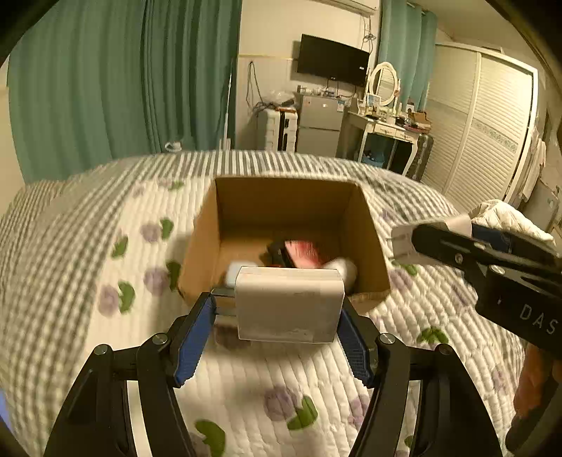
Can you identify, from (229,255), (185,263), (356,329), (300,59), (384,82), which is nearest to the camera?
(356,329)

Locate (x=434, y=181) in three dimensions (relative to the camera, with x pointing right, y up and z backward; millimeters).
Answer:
(1851, 674, -1888)

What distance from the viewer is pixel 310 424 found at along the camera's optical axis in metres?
0.179

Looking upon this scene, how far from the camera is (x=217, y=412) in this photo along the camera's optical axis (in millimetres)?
179

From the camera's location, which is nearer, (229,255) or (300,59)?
(229,255)

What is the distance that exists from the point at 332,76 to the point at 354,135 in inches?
25.89

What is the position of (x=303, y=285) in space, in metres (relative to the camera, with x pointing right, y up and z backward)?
(0.014, -0.020, -0.096)

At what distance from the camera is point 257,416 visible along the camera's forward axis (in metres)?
0.183

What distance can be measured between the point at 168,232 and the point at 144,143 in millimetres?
1968

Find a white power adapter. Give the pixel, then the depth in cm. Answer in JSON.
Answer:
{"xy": [289, 304], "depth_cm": 9.6}

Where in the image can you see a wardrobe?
(480, 127)

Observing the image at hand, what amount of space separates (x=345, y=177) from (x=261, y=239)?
313 mm

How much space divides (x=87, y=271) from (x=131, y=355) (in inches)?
10.77

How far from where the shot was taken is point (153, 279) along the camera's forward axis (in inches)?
11.24

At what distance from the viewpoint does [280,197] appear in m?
0.332

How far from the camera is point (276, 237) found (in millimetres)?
370

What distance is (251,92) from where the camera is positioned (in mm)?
1706

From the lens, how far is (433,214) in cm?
35.8

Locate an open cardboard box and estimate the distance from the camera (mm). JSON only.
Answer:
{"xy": [200, 246], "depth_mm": 255}

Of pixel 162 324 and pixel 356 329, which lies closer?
pixel 356 329
